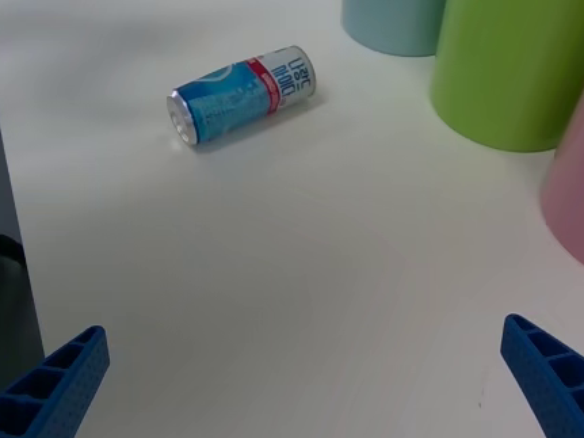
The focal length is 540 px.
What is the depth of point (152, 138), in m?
0.486
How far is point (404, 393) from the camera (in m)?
0.331
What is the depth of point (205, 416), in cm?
31.9
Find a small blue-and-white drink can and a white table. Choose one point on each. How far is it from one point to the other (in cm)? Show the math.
Small blue-and-white drink can: at (241, 98), depth ≈ 46.5 cm
White table: at (321, 317), depth ≈ 36.6 cm
Offset across the image ≈ 17.9 cm
Depth offset = 46.5 − 36.6 = 9.9 cm
Total distance = √(offset across the image² + depth offset²) = √(17.9² + 9.9²) = 20.5 cm
